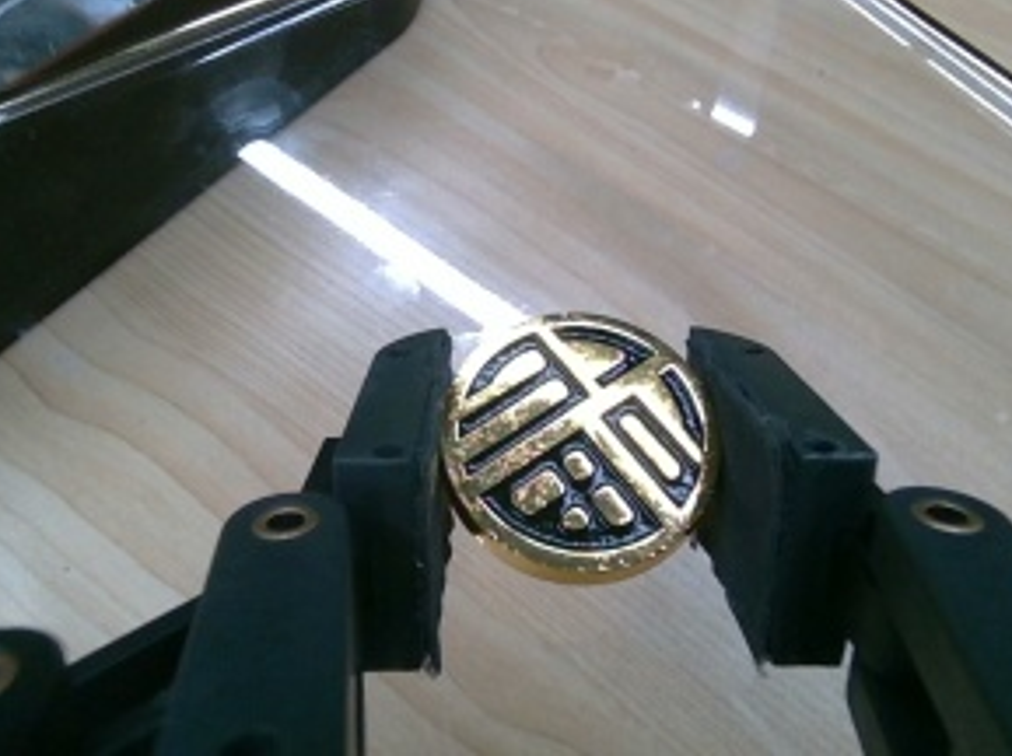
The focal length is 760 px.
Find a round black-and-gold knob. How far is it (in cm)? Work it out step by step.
Location: (579, 446)
Opposite edges: (579, 316), (579, 582)
Apparent size = 582 - 316 = 266 px
True size ~ 3.1 cm
Depth = focal length * true size / apparent size = 760 * 3.1 / 266 = 8.9 cm
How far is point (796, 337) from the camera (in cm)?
21.3
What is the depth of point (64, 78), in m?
0.17
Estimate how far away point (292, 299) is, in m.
0.21
